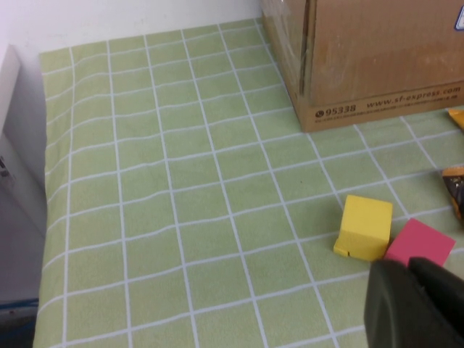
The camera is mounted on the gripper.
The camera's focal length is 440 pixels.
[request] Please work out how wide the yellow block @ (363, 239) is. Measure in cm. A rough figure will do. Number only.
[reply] 4
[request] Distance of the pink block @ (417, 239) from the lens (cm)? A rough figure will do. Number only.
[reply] 33
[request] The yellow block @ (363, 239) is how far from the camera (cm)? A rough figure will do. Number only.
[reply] 35
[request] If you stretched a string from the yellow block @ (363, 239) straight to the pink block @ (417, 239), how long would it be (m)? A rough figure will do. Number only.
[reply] 0.04
